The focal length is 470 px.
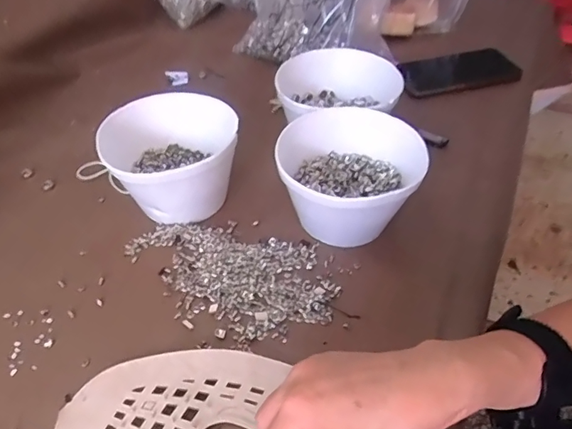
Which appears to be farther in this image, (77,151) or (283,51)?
(283,51)

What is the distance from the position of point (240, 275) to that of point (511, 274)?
1064 mm

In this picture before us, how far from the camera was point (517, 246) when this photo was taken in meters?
1.32

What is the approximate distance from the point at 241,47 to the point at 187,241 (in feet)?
1.27

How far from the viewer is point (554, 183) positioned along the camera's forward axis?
1.50 meters

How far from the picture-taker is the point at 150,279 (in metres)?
0.42

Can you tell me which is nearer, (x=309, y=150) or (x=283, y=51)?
(x=309, y=150)

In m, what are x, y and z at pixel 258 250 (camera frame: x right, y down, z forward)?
(-0.025, 0.035, 0.440)

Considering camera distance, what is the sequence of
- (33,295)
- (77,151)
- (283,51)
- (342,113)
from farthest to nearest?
(283,51) > (77,151) > (342,113) > (33,295)

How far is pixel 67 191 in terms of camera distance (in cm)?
51.5

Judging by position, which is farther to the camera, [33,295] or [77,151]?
[77,151]

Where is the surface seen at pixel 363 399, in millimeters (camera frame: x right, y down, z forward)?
(43, 102, 251)

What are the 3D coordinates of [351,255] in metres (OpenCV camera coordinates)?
(0.061, 0.039, 0.435)

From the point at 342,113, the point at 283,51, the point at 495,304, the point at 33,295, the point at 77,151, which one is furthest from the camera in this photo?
the point at 495,304

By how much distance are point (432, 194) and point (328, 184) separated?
117 millimetres

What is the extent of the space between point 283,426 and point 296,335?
0.12m

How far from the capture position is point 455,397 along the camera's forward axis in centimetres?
24.9

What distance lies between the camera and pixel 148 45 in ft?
2.43

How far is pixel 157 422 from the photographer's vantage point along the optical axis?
1.054 ft

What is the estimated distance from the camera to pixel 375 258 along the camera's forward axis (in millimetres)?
434

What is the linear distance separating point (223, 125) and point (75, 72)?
317 mm

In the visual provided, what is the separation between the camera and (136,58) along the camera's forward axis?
2.382 ft

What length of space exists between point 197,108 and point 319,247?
189 millimetres
